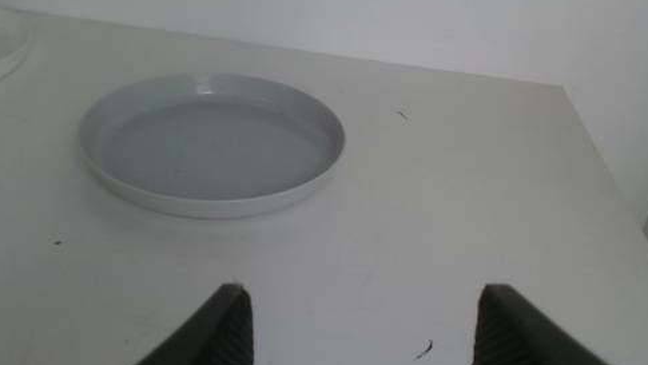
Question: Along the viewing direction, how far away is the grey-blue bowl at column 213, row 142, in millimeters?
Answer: 451 mm

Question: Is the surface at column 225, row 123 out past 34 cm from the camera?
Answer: yes

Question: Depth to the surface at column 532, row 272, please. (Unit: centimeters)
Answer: 36.6 cm

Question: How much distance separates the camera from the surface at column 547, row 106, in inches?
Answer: 22.6 in

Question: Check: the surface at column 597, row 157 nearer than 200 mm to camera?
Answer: no

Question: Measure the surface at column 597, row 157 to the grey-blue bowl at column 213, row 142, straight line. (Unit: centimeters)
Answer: 31.5 cm

